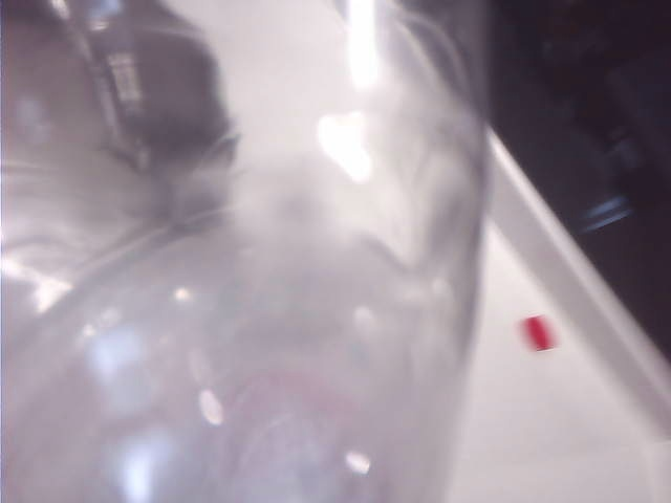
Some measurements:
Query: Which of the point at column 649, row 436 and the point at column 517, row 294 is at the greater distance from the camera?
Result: The point at column 649, row 436.
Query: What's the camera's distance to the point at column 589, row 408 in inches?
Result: Approx. 21.3 inches.
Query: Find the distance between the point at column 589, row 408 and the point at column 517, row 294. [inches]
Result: Approx. 6.2 inches.
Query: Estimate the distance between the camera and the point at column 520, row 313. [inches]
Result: Approx. 19.8 inches.
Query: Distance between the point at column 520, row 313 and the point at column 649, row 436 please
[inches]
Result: Approx. 12.1 inches.
